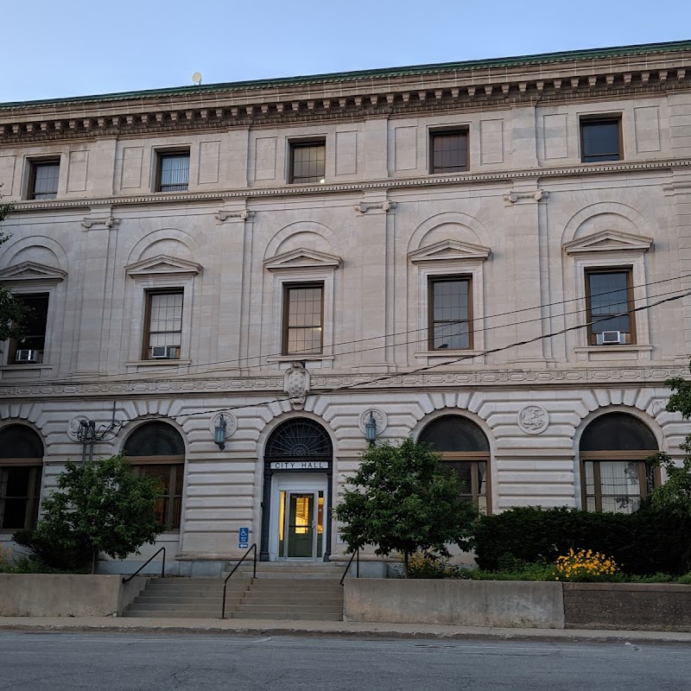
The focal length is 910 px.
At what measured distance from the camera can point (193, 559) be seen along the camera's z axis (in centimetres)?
2831

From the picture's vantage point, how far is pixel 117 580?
23.0m

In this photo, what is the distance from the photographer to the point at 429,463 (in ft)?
75.3

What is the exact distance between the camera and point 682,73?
29.0 m

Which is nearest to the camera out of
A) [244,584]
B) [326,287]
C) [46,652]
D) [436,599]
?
[46,652]

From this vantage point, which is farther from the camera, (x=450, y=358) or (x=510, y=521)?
(x=450, y=358)

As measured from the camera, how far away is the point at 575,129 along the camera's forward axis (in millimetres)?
29875

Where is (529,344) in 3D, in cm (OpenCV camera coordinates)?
(571, -4, 2830)

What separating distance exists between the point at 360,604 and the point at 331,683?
968 cm

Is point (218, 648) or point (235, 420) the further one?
point (235, 420)

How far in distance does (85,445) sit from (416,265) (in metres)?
12.4

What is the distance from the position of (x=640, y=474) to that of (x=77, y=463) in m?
17.8

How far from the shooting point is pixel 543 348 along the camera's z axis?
28.2 m

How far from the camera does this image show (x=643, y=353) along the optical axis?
27625mm

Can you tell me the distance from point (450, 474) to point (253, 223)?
37.3ft

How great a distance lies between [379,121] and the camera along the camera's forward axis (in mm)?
31078

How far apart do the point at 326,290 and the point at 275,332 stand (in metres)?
2.17

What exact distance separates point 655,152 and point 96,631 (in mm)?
21884

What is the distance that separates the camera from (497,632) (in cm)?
1916

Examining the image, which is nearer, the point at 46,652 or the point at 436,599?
the point at 46,652

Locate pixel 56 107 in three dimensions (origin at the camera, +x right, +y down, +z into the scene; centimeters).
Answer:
(-1040, -856, 3275)

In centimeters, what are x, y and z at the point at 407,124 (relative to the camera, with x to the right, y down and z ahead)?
(211, -753, 3105)

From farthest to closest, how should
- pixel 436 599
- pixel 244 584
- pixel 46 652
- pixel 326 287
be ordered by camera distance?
pixel 326 287 > pixel 244 584 > pixel 436 599 > pixel 46 652
